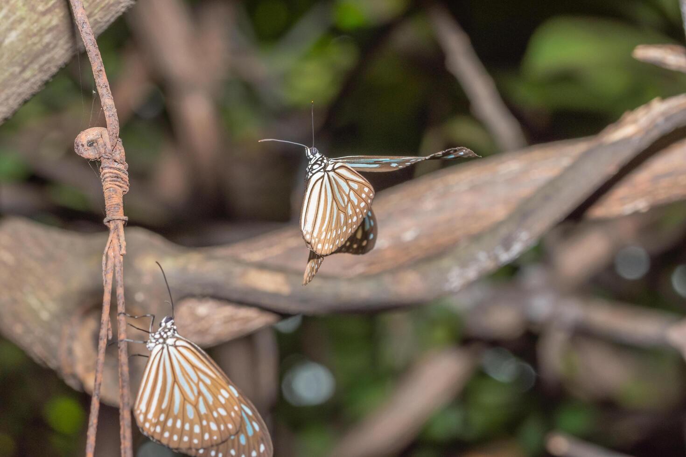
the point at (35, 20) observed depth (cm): 31.7
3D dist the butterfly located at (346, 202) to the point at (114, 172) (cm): 6.9
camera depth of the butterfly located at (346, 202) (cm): 28.3
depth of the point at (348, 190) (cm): 28.4
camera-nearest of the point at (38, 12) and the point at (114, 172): point at (114, 172)
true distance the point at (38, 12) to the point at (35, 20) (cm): 0.3
